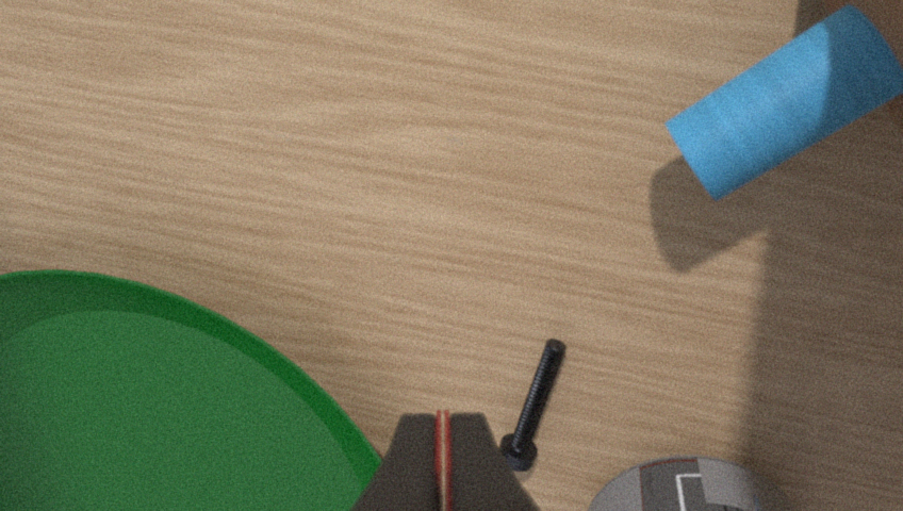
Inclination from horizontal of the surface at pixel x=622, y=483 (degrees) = 90
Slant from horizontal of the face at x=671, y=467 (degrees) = 90
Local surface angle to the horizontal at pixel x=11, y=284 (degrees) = 43
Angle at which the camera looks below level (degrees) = 65
